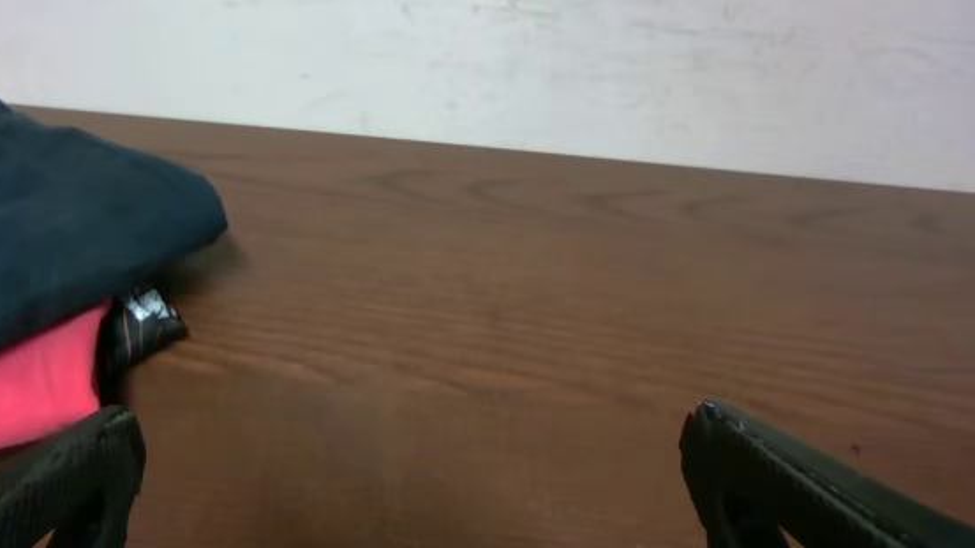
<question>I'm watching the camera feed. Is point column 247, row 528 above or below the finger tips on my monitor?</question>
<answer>below</answer>
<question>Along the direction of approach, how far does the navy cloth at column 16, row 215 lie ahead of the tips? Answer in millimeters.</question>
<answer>188 mm</answer>
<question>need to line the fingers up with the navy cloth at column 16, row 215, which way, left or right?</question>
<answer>left</answer>
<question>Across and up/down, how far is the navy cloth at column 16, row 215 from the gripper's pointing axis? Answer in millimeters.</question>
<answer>200 mm to the left, 46 mm down</answer>
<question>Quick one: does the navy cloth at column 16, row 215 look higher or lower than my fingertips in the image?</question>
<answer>higher</answer>
